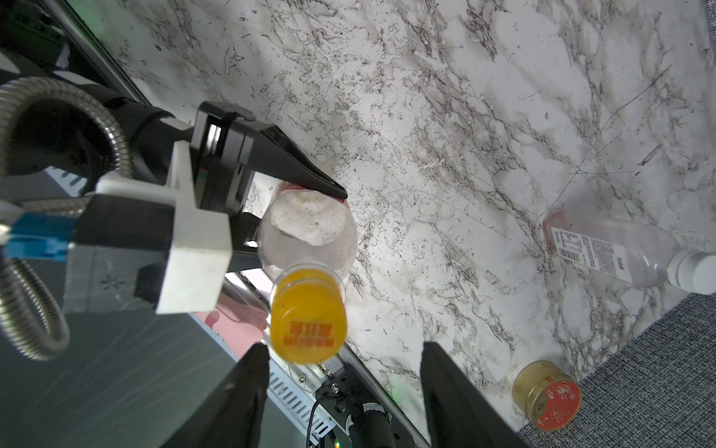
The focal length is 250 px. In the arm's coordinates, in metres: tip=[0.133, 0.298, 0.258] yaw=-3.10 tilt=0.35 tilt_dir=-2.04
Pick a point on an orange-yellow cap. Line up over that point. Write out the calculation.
Orange-yellow cap: pixel (308, 318)
Spot straight below the gripper: (347, 350)
Error right in the picture ≈ -0.015 m
Error up in the picture ≈ 0.013 m
Picture right, in the arm's axes = (cos(yaw), sin(yaw)) = (cos(-3.10), sin(-3.10)) = (-0.999, -0.042)
Picture up, in the arm's axes = (-sin(yaw), cos(yaw)) = (0.042, -0.999)
Move = error right · picture right + error up · picture up = -0.015 · (-0.999, -0.042) + 0.013 · (0.042, -0.999) = (0.016, -0.012) m
Target = tip + move = (0.133, 0.298) + (0.016, -0.012) = (0.149, 0.286) m
Length of the move = √(0.016² + (-0.012)²) = 0.02000 m
Lined up to begin with (within 0.02 m)? 0.02000 ≥ 0.02, so no
